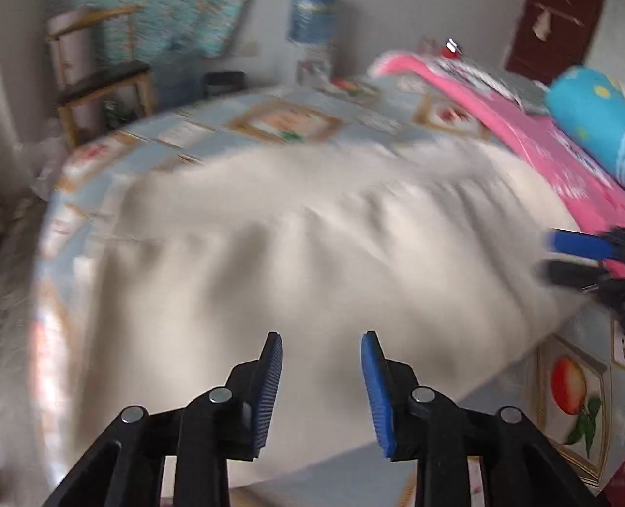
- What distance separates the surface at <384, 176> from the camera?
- 26.1 centimetres
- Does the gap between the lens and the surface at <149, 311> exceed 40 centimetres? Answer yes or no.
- no
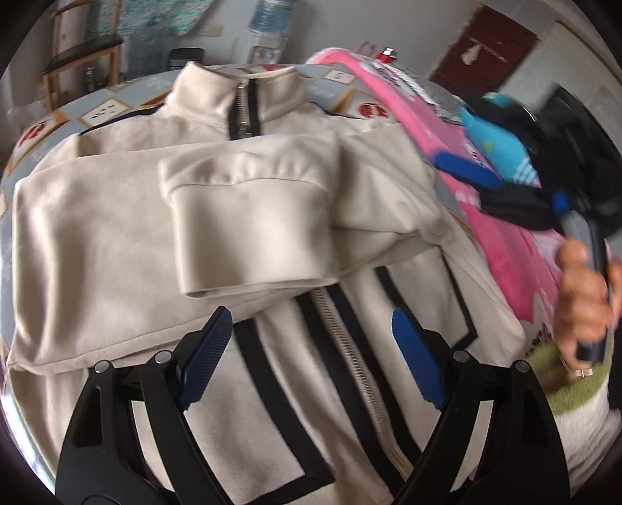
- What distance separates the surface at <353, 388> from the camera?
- 14.3 centimetres
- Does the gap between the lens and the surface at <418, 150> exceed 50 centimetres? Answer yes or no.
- no
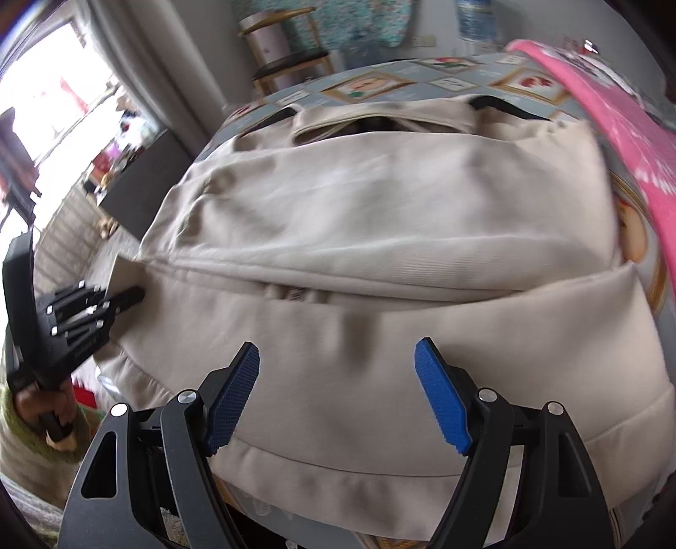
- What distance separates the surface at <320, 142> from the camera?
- 23.3 centimetres
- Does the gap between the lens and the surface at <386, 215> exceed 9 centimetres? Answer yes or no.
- yes
